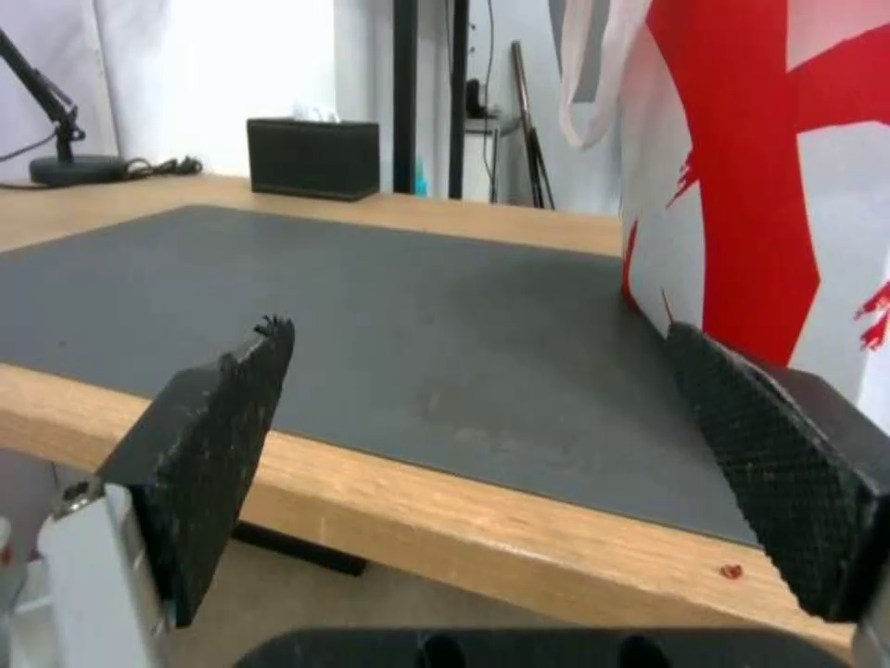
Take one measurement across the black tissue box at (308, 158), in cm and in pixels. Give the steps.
True size ≈ 22.8 cm
Edge pixels: (250, 155), (378, 162)
Size in the image = √((378 − 250)² + (162 − 155)²) = 128 px
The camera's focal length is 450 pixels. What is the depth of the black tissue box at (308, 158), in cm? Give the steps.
Distance = focal length × true size ÷ size in the image = 450 × 22.8 ÷ 128 = 80.2 cm
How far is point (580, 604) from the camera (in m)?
0.215
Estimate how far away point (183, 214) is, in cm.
64.6
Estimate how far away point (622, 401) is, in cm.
30.9
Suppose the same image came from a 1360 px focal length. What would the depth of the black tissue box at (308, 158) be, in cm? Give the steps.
Distance = focal length × true size ÷ size in the image = 1360 × 22.8 ÷ 128 = 242.2 cm
